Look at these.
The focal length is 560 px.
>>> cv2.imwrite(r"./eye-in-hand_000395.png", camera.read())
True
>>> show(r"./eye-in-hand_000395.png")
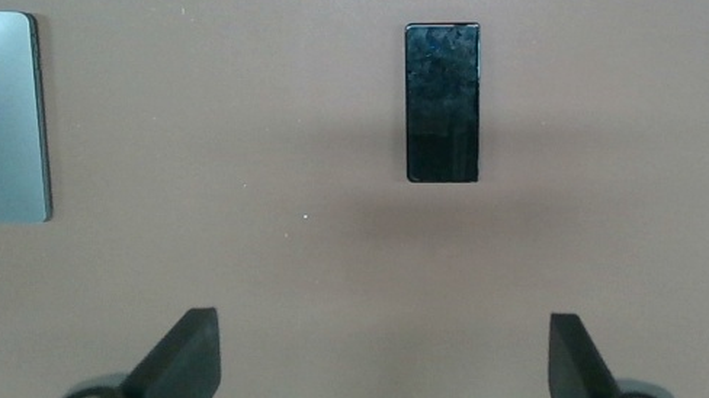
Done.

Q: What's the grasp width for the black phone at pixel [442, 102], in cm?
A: 7.0 cm.
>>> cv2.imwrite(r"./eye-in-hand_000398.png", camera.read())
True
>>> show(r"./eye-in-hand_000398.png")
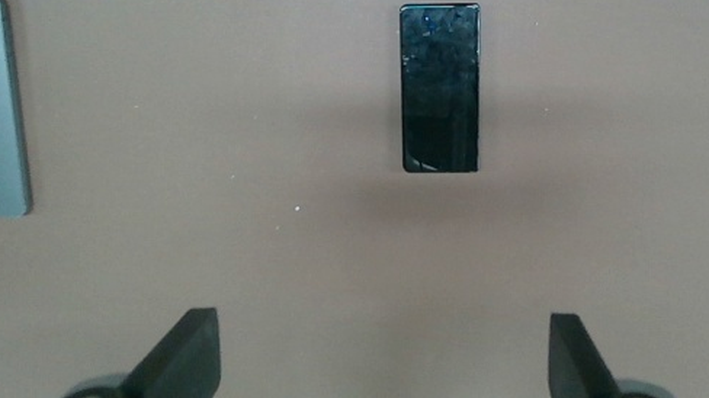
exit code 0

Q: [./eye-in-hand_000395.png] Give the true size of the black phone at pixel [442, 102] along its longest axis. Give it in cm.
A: 15.5 cm.
